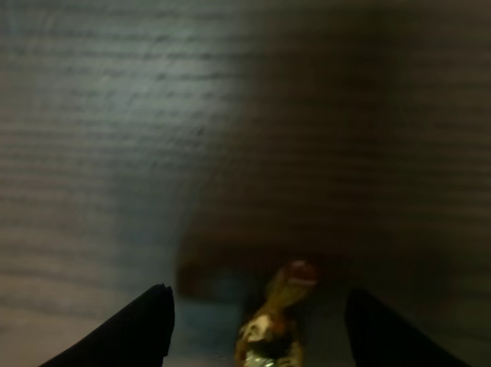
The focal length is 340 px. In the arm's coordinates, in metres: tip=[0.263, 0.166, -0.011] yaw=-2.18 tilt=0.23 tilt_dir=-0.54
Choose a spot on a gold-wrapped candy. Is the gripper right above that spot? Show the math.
Gold-wrapped candy: pixel (269, 348)
Spot straight below the gripper: (265, 288)
Gap right in the image: about 0.002 m
Gap up in the image: about -0.013 m
Image right, in the arm's axes = (cos(yaw), sin(yaw)) = (cos(-2.18), sin(-2.18)) = (-0.572, -0.820)
Image up, in the arm's axes = (-sin(yaw), cos(yaw)) = (0.820, -0.572)
Move = gap right * image right + gap up * image up = 0.002 * (-0.572, -0.820) + (-0.013) * (0.820, -0.572) = (-0.012, 0.006) m
Goal = tip + move = (0.263, 0.166) + (-0.012, 0.006) = (0.251, 0.172) m
Length of the move = sqrt((-0.012)^2 + 0.006^2) = 0.013 m
Lined up (within 0.02 m)? 0.013 < 0.02, so yes
